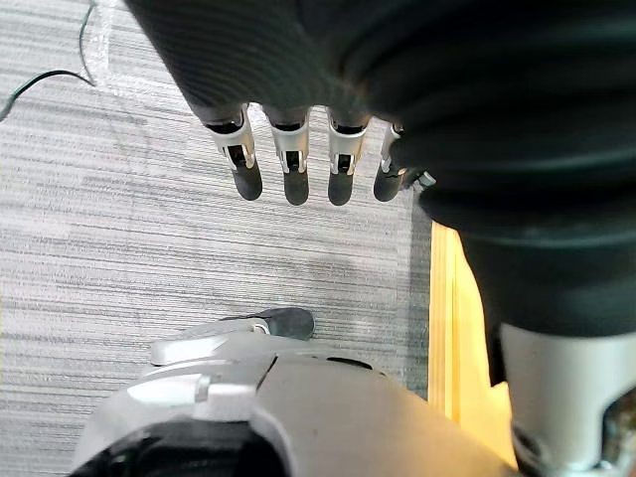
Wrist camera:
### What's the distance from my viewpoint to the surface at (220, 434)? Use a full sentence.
The distance between the lens and the surface at (220, 434) is 8.5 centimeters.

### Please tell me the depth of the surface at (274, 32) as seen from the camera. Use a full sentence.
From the viewpoint of this photo, the surface at (274, 32) is 7.3 centimeters away.

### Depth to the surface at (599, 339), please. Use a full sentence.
The photo places the surface at (599, 339) at a depth of 5.3 centimeters.

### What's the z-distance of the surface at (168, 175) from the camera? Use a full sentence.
Relative to the camera, the surface at (168, 175) sits at a depth of 60.3 centimeters.

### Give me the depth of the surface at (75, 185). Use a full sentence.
By my estimate, the surface at (75, 185) is 57.2 centimeters from the camera.

